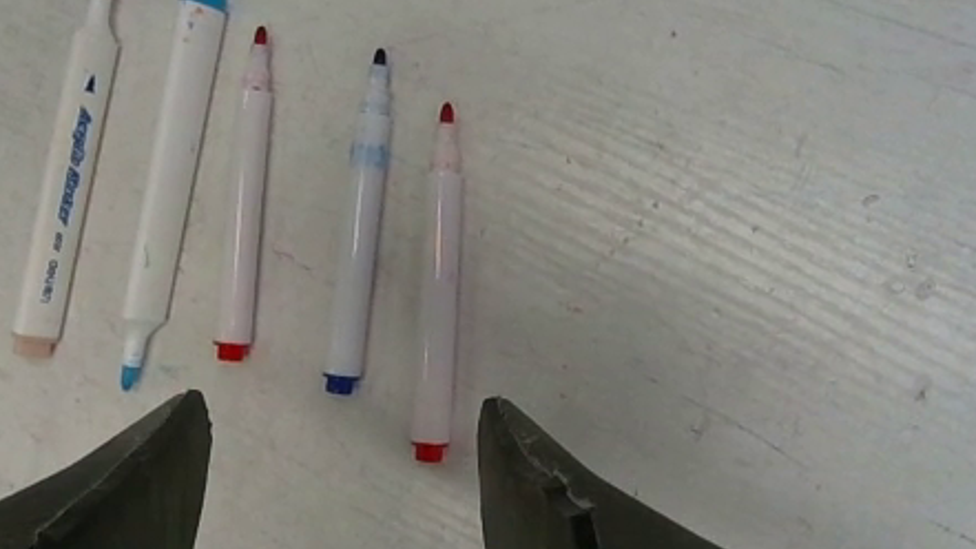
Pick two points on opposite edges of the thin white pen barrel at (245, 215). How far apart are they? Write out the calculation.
Actual size ~ 6.6 cm
Endpoints: (234, 341), (257, 89)
Size in pixels = sqrt((257 - 234)**2 + (341 - 89)**2) = 253 px
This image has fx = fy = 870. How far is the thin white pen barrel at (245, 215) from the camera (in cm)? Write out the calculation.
Depth = focal length * actual size / size in pixels = 870 * 6.6 / 253 = 22.7 cm
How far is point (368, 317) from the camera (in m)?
0.23
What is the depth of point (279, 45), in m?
0.23
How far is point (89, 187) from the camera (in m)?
0.25
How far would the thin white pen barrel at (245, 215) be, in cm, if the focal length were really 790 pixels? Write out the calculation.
Depth = focal length * actual size / size in pixels = 790 * 6.6 / 253 = 20.6 cm
